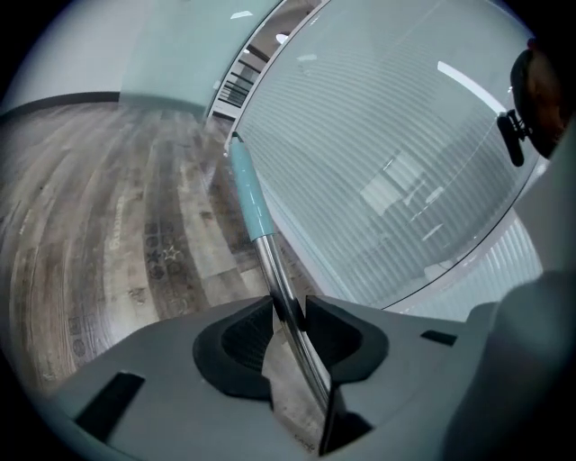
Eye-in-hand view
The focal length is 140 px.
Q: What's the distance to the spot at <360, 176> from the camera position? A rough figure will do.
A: about 14 inches
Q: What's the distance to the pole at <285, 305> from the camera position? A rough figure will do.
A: about 4 inches
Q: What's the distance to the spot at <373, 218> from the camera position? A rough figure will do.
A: about 14 inches
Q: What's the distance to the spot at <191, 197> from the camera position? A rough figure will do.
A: about 15 inches
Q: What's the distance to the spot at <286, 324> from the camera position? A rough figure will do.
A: about 4 inches
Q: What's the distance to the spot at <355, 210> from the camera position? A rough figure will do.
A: about 15 inches
